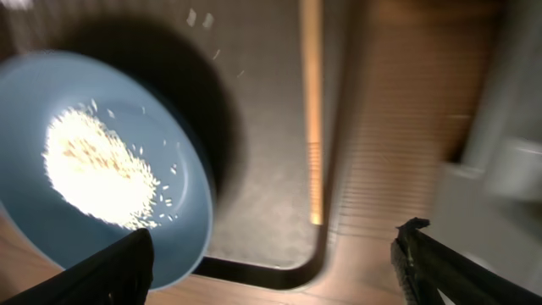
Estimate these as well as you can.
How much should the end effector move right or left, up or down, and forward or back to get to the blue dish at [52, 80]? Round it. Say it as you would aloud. Seventeen centimetres to the left, three centimetres up, fourteen centimetres forward
